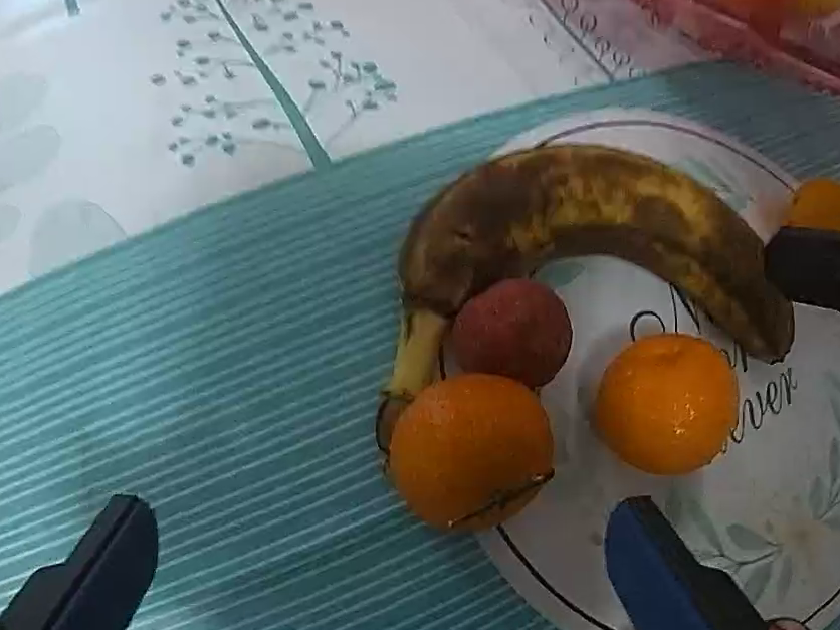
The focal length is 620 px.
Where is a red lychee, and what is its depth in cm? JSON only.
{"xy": [514, 333], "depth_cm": 15.3}
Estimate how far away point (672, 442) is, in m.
0.142
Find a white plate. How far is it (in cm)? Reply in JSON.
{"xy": [811, 491], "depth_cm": 16.9}
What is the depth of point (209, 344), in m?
0.177
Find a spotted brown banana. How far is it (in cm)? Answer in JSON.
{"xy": [590, 230], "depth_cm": 17.3}
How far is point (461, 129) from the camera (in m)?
0.211
